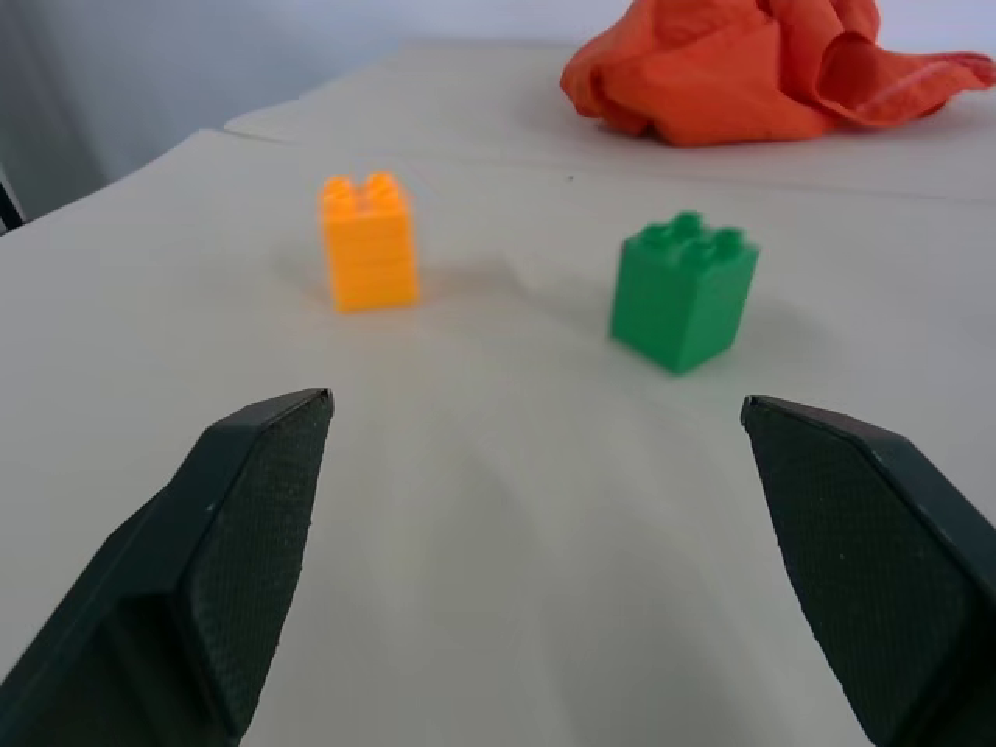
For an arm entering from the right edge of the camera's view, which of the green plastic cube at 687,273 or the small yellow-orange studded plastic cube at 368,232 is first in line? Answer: the green plastic cube
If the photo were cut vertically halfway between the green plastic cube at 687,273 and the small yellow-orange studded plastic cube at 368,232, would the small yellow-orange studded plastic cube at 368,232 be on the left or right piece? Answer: left
